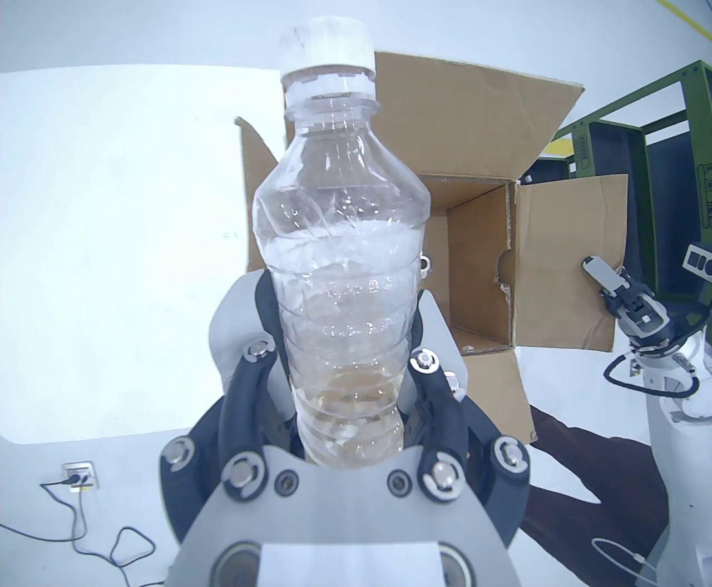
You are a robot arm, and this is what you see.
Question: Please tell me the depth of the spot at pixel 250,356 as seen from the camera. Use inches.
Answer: The spot at pixel 250,356 lies at roughly 3.6 inches from the camera.

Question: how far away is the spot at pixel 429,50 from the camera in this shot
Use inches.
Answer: The picture puts the spot at pixel 429,50 at a depth of 48.5 inches.

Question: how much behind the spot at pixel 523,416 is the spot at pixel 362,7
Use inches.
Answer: Compared with the spot at pixel 523,416, the spot at pixel 362,7 is farther from the lens by 31.6 inches.

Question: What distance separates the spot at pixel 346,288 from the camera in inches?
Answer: From where the picture was taken, the spot at pixel 346,288 is about 4.0 inches away.

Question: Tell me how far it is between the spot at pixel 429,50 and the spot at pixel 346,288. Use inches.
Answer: The actual distance between the spot at pixel 429,50 and the spot at pixel 346,288 is close to 66.8 inches.

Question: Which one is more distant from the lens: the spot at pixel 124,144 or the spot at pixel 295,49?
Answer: Of the spot at pixel 124,144 and the spot at pixel 295,49, the camera is farther from the spot at pixel 124,144.

